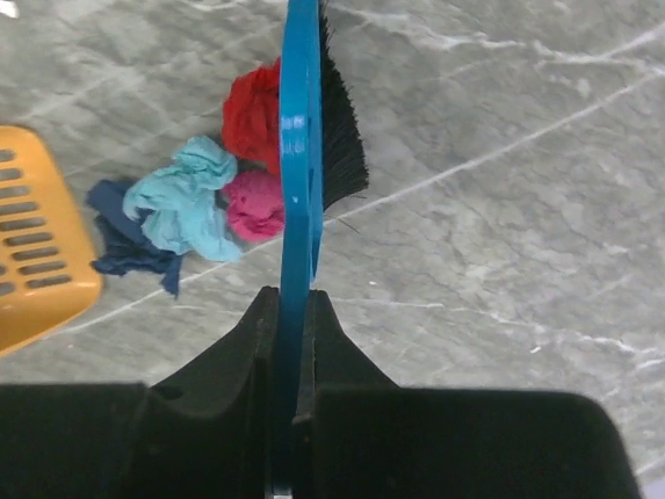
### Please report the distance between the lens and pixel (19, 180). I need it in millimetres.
The depth is 213 millimetres.

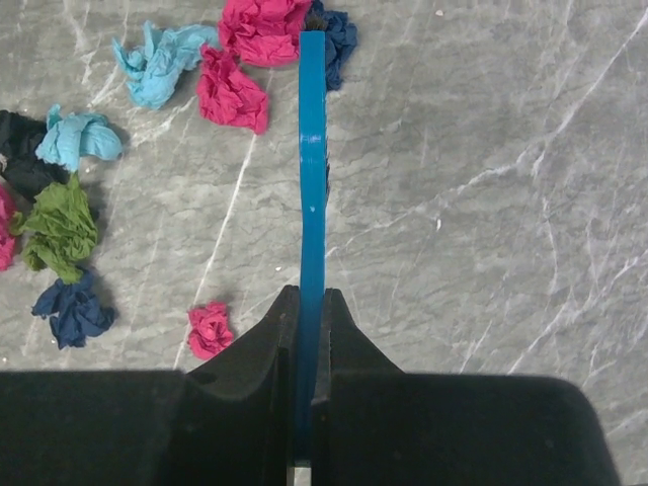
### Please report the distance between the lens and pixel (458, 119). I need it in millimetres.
The depth is 328 millimetres.

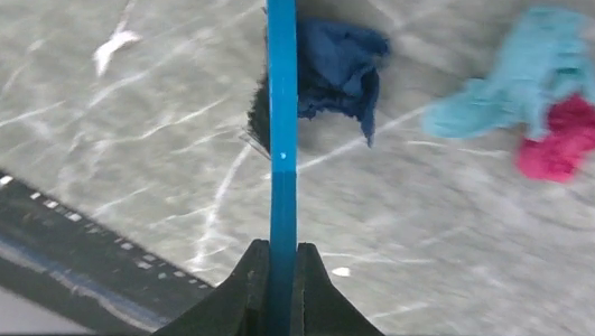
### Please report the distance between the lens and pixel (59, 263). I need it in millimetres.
The depth is 336 millimetres.

